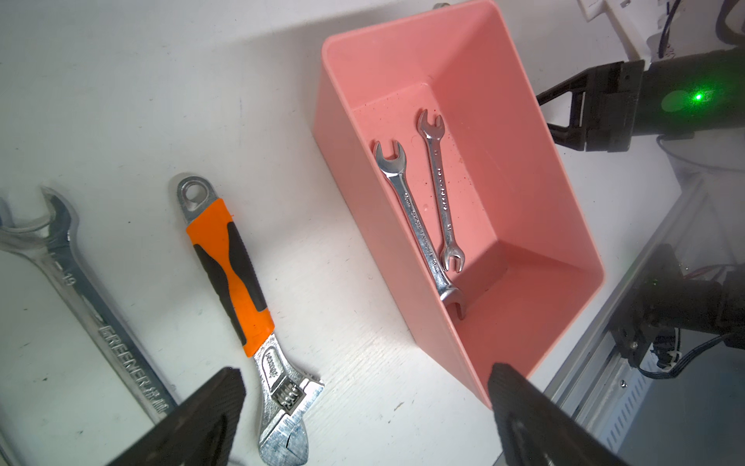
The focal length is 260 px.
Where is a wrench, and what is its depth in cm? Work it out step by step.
Pixel: (433, 133)
Edges: (430, 125), (455, 266)
Size in pixels = √((455 − 430)² + (266 − 125)²) = 143 px
Actual size ≈ 13.4 cm
Depth = focal length × actual size ÷ size in pixels = 260 × 13.4 ÷ 143 = 24.4 cm
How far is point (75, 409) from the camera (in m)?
0.151
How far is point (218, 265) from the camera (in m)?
0.173
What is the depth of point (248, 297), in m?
0.178
